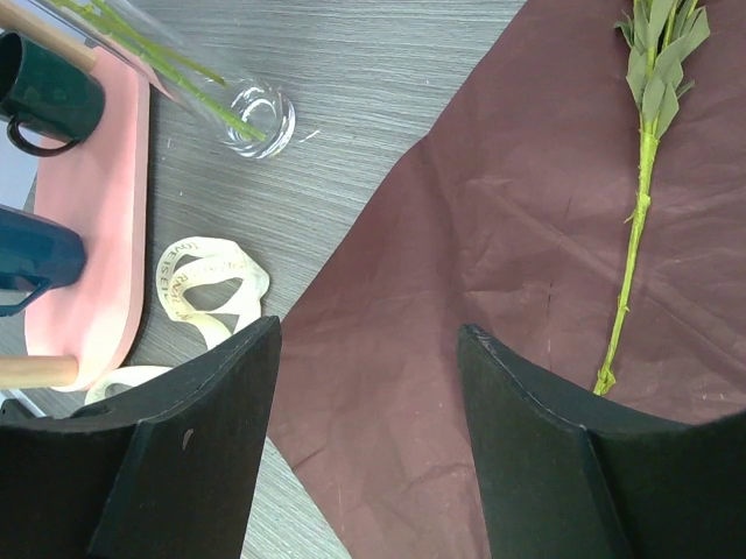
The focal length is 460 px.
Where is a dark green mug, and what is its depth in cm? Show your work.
Pixel: (50, 98)
Opposite edges: (13, 144), (61, 57)
Size in pixels = √((61 − 13)² + (144 − 57)²) = 99 px
Actual size ≈ 10.3 cm
Depth = focal length × actual size / size in pixels = 460 × 10.3 / 99 = 47.9 cm
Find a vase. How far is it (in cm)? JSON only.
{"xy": [245, 111], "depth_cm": 38.6}
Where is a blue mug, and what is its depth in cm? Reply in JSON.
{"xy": [42, 255], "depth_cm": 42.9}
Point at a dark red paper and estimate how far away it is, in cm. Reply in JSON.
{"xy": [495, 230], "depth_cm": 31.2}
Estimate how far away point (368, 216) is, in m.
0.36
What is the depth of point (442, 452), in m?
0.30
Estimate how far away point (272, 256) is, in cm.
39.8
